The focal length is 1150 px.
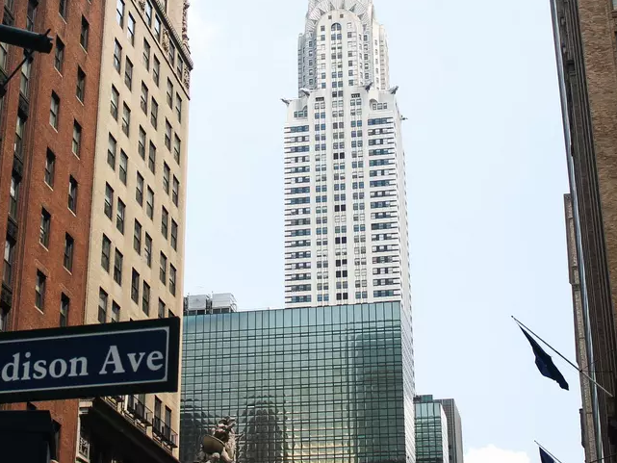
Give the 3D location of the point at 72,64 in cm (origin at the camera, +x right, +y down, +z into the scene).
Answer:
(-1205, -857, 5776)

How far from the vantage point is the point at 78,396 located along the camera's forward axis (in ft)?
27.1

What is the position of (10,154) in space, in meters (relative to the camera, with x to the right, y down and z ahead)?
(-13.08, -3.37, 49.46)

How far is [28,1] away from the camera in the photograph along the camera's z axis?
2069 inches

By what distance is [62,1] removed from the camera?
57703 millimetres

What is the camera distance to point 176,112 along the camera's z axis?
247 ft

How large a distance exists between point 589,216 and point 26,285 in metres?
40.7

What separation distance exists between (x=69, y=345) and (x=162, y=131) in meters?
64.2

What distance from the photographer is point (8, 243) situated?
161ft

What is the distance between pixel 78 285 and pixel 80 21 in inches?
555

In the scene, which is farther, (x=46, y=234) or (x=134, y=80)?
(x=134, y=80)

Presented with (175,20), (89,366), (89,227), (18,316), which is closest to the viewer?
(89,366)

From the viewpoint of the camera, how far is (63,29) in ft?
186

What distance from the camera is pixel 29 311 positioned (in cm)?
4975

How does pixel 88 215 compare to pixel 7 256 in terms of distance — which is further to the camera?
pixel 88 215

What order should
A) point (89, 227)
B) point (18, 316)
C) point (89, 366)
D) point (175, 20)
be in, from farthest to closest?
point (175, 20) > point (89, 227) > point (18, 316) > point (89, 366)

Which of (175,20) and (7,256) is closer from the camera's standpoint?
(7,256)

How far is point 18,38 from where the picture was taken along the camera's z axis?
9118mm

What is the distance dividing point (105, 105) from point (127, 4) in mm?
8516

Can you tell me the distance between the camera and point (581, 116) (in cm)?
7351

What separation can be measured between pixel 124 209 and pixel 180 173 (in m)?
12.1

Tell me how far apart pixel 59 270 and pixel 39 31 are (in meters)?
11.6

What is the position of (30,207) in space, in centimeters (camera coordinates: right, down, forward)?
(-1258, -108, 5114)
